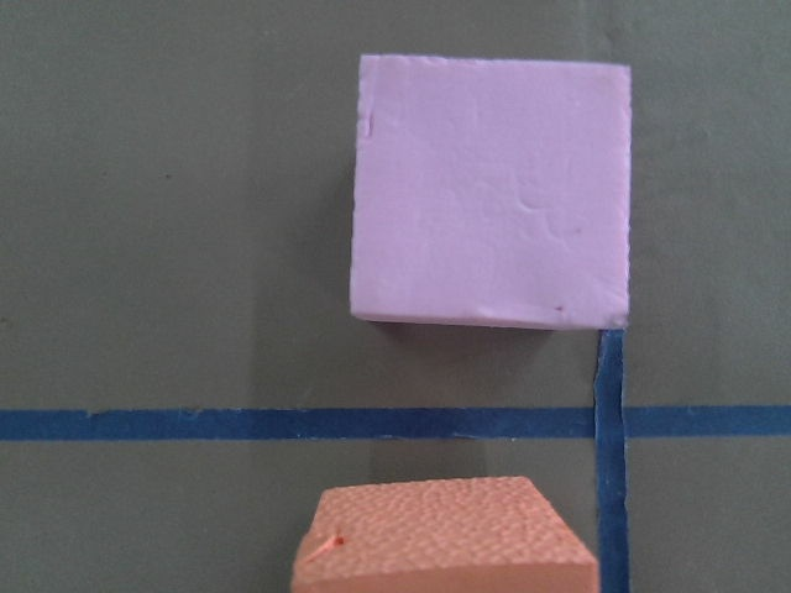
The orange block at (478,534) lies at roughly 12cm from the camera.
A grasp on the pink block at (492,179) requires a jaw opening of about 6cm.
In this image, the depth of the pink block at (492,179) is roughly 13cm.
